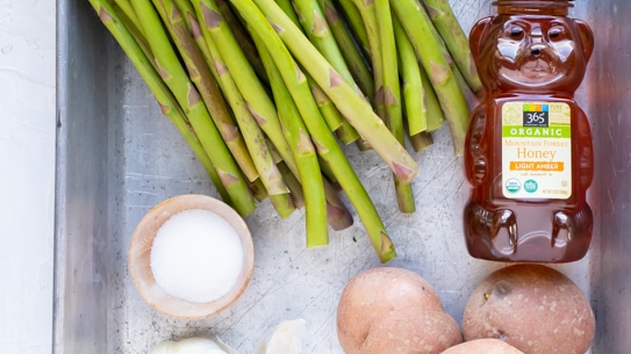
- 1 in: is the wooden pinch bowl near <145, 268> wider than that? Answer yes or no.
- yes
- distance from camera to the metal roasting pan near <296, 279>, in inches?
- 29.9 in
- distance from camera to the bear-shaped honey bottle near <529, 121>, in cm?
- 70.7 cm
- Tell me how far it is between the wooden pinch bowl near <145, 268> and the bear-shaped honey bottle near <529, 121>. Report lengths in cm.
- 22.0 cm
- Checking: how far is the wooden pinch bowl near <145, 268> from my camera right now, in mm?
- 732 mm
